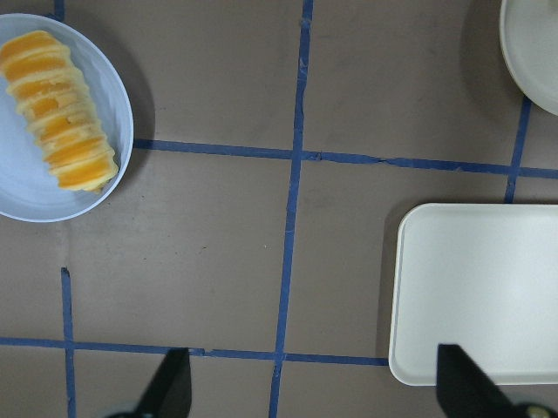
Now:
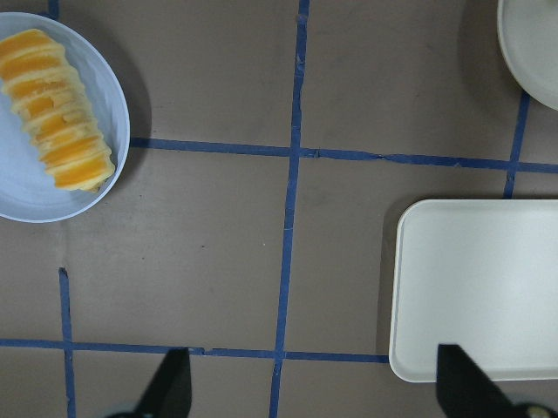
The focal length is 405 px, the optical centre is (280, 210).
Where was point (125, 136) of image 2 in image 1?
[128, 137]
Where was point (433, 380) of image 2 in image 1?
[433, 383]
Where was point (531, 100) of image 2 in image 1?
[532, 106]
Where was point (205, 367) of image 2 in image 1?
[205, 367]
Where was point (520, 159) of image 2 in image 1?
[521, 164]
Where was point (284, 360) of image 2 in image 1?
[284, 362]
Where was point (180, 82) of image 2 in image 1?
[184, 84]
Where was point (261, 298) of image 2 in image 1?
[261, 299]
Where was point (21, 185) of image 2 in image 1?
[24, 185]
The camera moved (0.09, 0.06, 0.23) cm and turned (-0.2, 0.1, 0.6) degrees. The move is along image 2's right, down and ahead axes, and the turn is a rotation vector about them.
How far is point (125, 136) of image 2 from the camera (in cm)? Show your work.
Same point in image 1: (128, 137)
Lens distortion: small
Corrected for the turn = (128, 137) rotated by (0.2, -0.1, -0.6) degrees = (126, 137)
Parallax in x = 126 - 125 = 1 px, too small to triangulate
Depth ≈ 39.7 cm
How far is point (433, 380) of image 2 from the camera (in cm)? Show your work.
Same point in image 1: (433, 383)
Lens distortion: small
Corrected for the turn = (433, 383) rotated by (0.2, -0.1, -0.6) degrees = (434, 380)
Parallax in x = 434 - 433 = 1 px, too small to triangulate
Depth ≈ 48.4 cm
